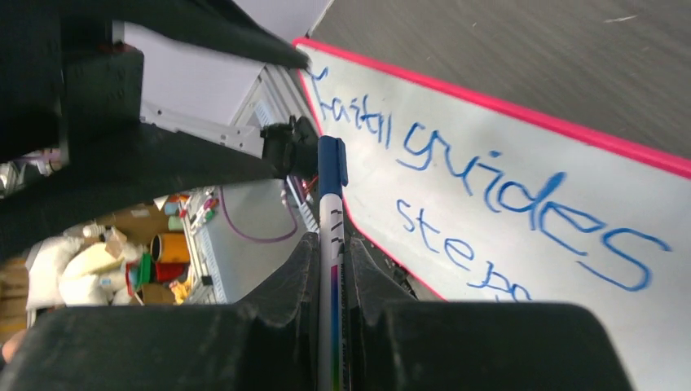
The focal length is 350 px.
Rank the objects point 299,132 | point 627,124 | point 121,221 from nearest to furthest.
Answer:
1. point 627,124
2. point 299,132
3. point 121,221

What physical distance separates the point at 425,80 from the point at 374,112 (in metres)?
0.078

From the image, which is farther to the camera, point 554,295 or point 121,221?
point 121,221

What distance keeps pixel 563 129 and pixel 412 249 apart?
266mm

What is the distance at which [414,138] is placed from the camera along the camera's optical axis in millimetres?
276

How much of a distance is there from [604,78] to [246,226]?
69.7 cm

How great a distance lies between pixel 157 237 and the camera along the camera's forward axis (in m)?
2.963

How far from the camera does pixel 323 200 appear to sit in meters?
0.153

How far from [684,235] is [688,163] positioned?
0.120ft

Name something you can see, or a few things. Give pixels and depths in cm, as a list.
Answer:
- white marker (329, 236): 13.6 cm

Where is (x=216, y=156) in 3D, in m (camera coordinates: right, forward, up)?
(-0.063, 0.178, 0.022)

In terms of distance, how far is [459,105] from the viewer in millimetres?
214

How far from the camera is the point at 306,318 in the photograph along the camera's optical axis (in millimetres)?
87

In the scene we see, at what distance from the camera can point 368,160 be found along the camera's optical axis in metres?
0.366

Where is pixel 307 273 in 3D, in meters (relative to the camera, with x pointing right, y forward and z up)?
(-0.009, 0.099, -0.021)

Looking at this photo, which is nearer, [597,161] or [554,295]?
[597,161]

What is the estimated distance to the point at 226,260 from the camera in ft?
2.862

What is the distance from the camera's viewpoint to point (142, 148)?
16.3 cm
